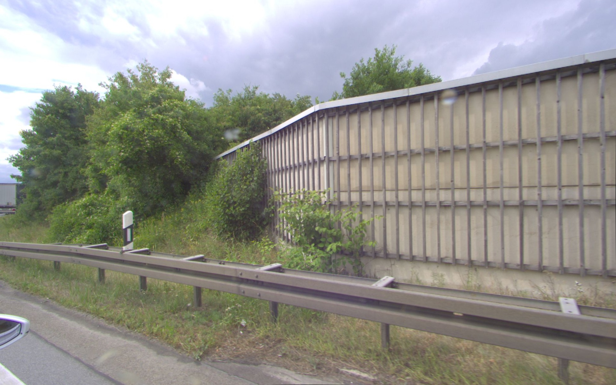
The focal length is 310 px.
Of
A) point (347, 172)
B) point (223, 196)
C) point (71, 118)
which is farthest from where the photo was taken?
point (71, 118)

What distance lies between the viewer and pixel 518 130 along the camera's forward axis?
4.10 metres

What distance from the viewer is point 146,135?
10795mm

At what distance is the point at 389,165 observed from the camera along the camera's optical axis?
16.5ft

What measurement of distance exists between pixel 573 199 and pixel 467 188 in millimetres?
1159

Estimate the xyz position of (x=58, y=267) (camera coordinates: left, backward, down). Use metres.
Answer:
(5.26, -6.63, 1.39)

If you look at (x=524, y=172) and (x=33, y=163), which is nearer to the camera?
(x=524, y=172)

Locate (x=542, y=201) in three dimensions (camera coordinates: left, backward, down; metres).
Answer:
(-2.93, -3.94, 0.03)

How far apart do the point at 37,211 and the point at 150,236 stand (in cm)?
1540

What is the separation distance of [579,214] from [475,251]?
1235 millimetres

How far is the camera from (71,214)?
1262 centimetres

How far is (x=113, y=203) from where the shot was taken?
13199 mm

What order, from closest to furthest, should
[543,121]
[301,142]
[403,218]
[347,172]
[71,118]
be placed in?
[543,121] → [403,218] → [347,172] → [301,142] → [71,118]

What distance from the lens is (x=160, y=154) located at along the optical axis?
11.4 m

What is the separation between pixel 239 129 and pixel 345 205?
9.87 meters

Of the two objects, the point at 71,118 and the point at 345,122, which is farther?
the point at 71,118

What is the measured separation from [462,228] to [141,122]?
1080cm

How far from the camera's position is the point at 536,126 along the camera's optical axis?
4.00 meters

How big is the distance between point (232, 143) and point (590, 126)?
1047cm

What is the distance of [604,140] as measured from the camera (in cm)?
360

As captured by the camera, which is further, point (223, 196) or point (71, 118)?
point (71, 118)

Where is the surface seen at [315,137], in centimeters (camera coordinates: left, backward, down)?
(-13, -587, -109)

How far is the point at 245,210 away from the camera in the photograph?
7749mm
